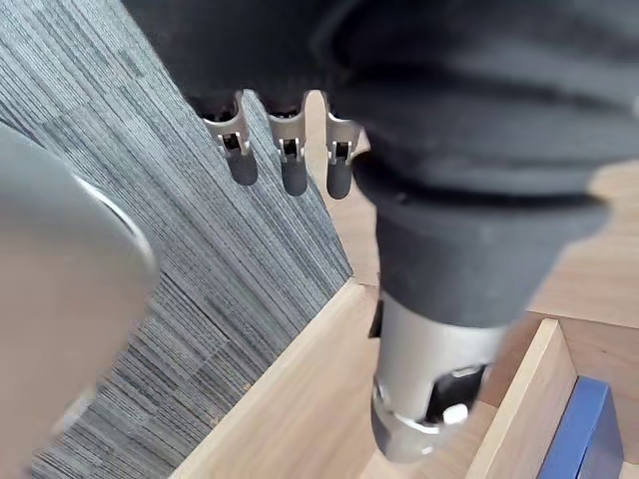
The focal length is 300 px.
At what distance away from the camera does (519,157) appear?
0.118 feet

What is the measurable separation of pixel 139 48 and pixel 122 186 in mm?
237

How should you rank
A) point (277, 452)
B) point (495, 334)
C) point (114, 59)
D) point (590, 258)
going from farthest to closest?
point (277, 452)
point (114, 59)
point (590, 258)
point (495, 334)

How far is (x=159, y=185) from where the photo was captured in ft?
1.76

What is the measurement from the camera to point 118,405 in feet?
1.66

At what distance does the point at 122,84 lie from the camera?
1.651ft

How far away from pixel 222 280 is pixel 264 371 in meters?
0.22

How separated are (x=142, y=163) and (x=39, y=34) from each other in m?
0.22

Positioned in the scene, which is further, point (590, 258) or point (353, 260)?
point (353, 260)

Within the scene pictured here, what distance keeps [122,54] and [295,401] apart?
70.1 cm

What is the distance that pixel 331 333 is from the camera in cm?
66.5

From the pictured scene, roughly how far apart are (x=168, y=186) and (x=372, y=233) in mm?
386

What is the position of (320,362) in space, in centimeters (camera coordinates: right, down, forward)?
(-1.8, 25.1, 65.1)

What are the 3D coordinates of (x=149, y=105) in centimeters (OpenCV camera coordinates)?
(-31.1, -24.3, 52.5)

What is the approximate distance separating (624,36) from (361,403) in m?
0.78

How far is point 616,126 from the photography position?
0.03 metres

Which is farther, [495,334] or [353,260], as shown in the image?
[353,260]

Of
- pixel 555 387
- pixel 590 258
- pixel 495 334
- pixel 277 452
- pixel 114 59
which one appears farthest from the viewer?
pixel 277 452

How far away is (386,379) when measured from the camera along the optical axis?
70 mm

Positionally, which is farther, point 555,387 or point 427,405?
point 555,387

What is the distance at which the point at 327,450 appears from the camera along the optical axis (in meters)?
0.66

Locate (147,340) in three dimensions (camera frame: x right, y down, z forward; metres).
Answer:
(-0.317, 0.165, 0.528)

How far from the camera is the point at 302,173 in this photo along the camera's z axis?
0.569 ft
